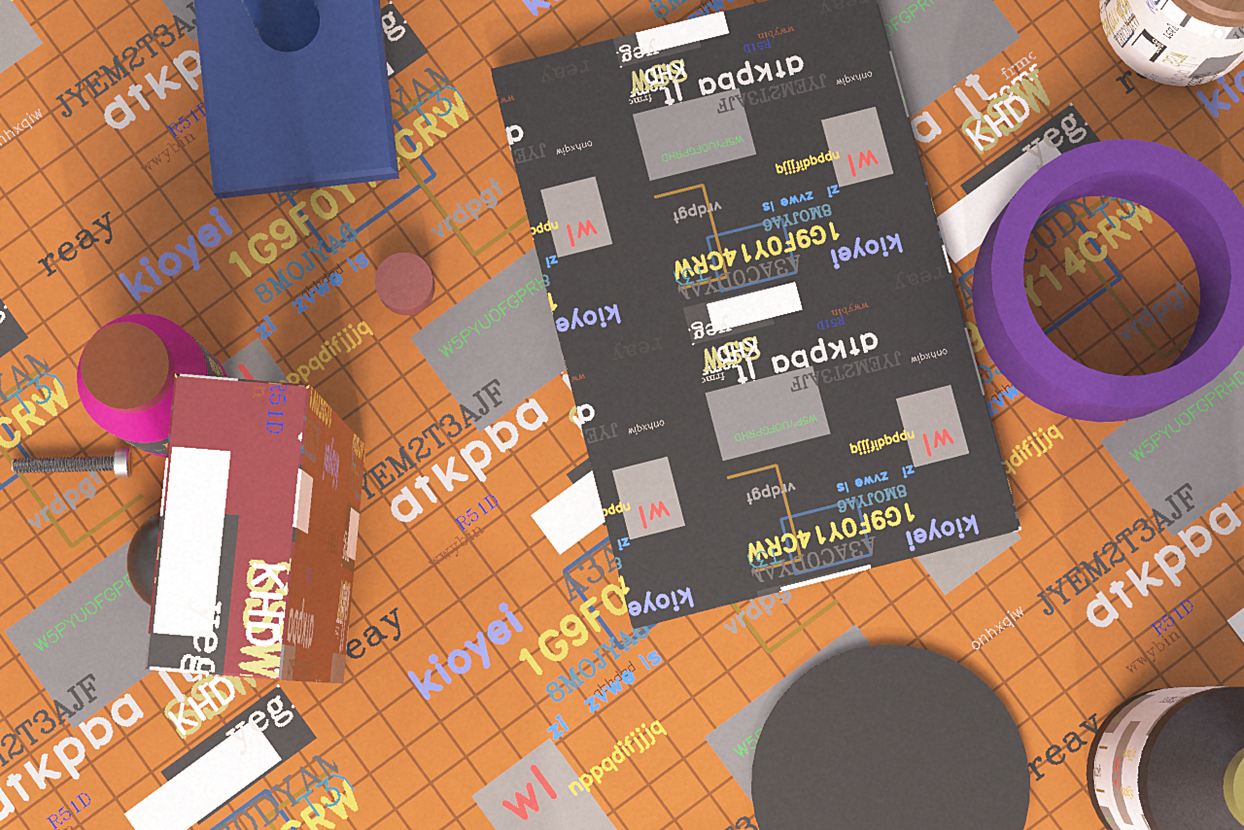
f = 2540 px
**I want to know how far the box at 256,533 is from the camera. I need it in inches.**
Around 30.3 inches.

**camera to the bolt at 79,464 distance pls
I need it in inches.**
That's 37.6 inches.

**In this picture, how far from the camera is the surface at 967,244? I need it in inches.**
It's roughly 38.4 inches from the lens.

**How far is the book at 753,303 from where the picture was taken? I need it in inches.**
About 37.8 inches from the camera.

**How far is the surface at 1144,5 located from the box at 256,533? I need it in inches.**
15.1 inches or so.

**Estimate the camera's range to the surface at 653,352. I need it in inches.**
I'd say 37.7 inches.

